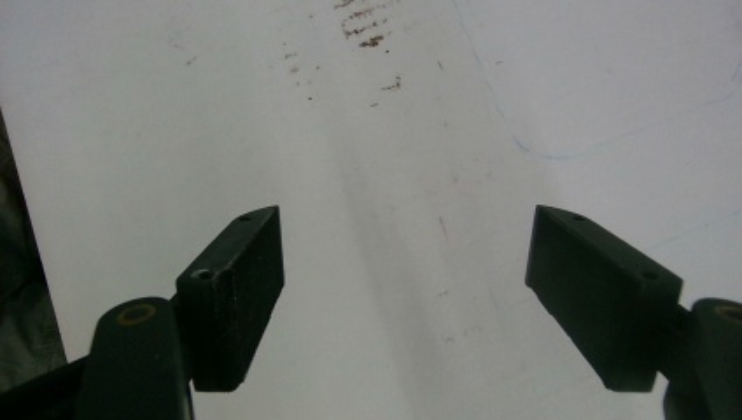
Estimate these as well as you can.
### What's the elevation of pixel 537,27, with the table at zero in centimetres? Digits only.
0.0

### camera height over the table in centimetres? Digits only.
23.5

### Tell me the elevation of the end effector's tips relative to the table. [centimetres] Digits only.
12.3

